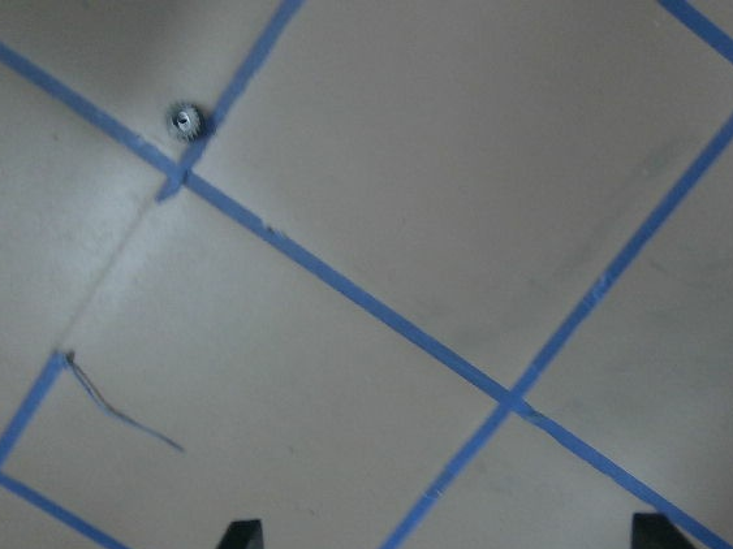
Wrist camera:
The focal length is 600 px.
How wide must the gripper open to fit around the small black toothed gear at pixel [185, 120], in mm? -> roughly 21 mm
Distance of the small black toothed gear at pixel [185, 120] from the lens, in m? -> Depth: 0.347 m.
